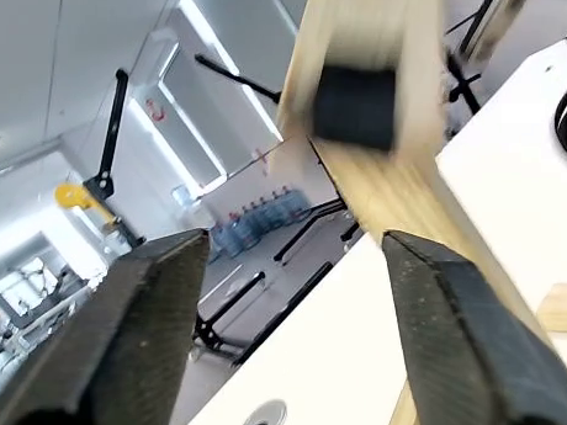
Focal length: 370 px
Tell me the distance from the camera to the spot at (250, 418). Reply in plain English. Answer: The depth is 16.4 in.
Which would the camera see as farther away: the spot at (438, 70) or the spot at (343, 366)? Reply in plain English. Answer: The spot at (343, 366) lies farther out.
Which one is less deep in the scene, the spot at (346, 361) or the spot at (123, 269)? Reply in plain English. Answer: Closer: the spot at (123, 269)
